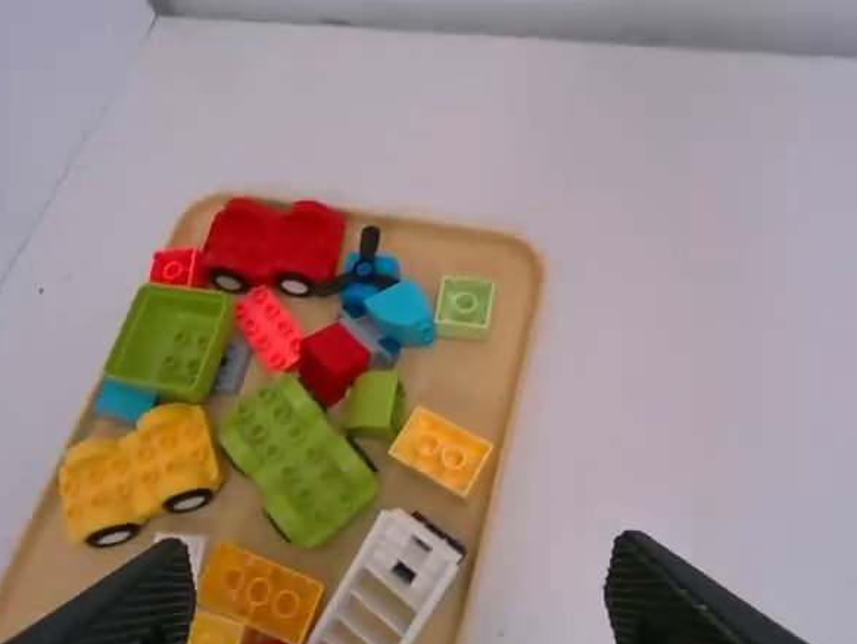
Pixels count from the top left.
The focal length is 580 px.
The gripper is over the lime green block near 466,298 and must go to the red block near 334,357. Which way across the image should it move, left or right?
left
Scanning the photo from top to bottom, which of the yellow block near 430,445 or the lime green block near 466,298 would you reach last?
the yellow block
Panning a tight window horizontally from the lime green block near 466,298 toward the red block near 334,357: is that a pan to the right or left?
left
